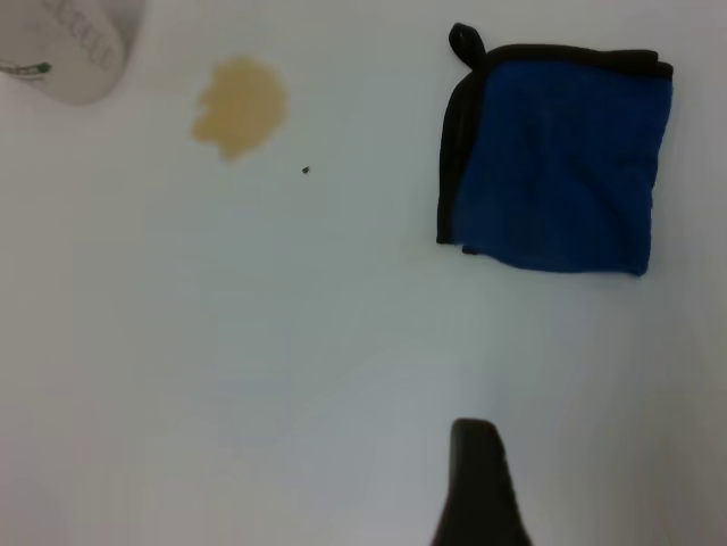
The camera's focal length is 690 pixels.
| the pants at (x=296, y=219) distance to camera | Not in the image. |
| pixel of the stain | (x=239, y=105) |
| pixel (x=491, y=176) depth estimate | 0.362 metres. |
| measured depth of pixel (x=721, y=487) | 0.329 metres. |
